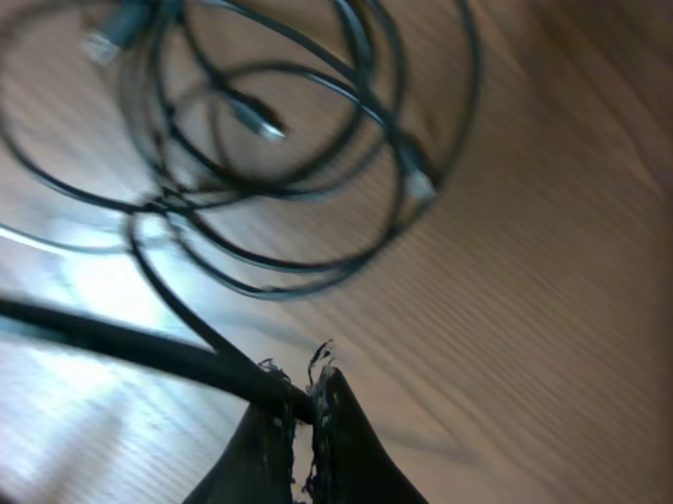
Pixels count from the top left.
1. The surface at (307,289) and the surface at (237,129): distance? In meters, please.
Measured point to point, the surface at (307,289) and the surface at (237,129) are 0.093 meters apart.
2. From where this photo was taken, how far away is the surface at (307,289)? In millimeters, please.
The distance from the camera to the surface at (307,289) is 252 millimeters.
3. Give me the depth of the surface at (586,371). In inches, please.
The camera is separated from the surface at (586,371) by 10.9 inches.
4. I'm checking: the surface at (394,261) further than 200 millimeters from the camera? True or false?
True
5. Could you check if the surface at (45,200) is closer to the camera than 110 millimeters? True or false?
False
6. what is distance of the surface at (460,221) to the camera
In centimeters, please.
The surface at (460,221) sits 25.2 centimeters from the camera.
